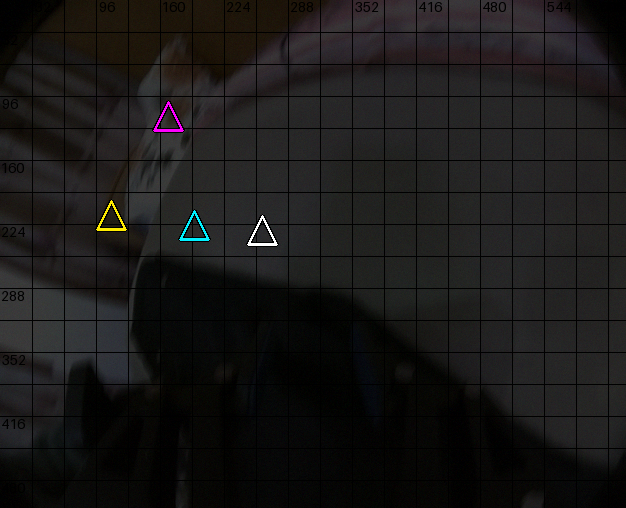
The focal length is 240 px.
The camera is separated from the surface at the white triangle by 22.7 centimeters.
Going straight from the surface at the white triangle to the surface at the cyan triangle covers 17.2 centimeters.
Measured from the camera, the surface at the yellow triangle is 69.8 centimeters away.
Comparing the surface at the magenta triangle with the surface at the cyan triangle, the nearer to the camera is the surface at the cyan triangle.
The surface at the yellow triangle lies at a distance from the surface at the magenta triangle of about 45.3 centimeters.
